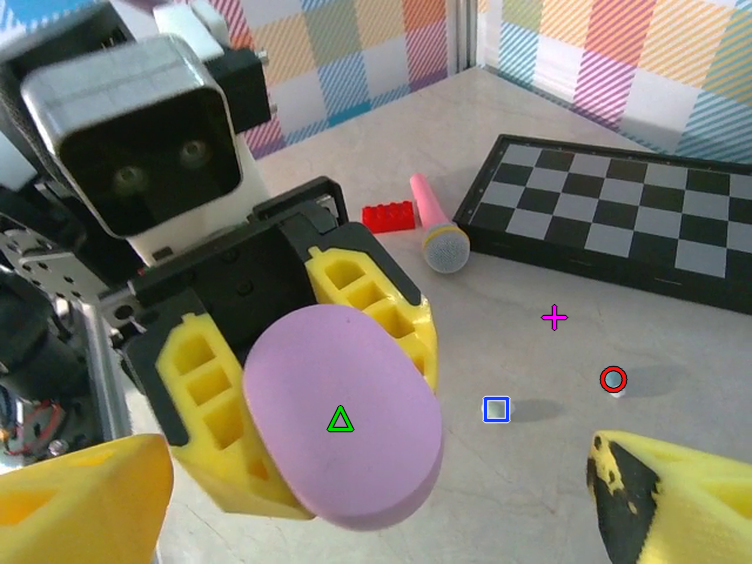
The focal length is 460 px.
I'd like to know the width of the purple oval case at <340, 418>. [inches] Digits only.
1.5

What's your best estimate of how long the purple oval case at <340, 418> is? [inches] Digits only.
2.3

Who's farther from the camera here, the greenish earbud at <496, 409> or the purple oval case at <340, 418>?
greenish earbud

